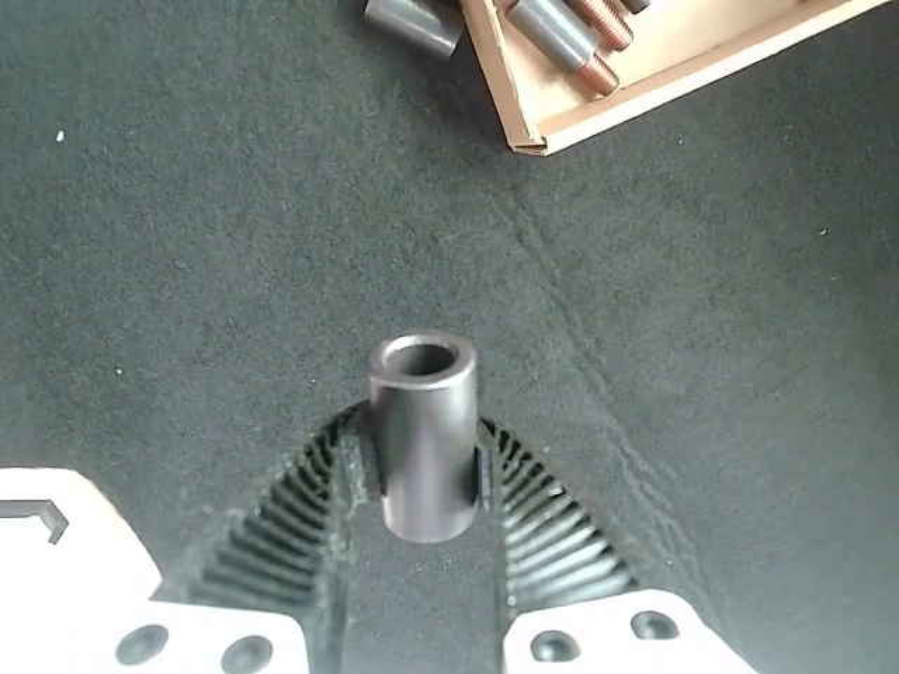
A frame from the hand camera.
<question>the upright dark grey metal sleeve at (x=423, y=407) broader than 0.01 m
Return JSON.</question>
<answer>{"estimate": true}</answer>
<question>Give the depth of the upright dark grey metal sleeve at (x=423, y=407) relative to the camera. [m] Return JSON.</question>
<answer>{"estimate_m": 0.112}</answer>
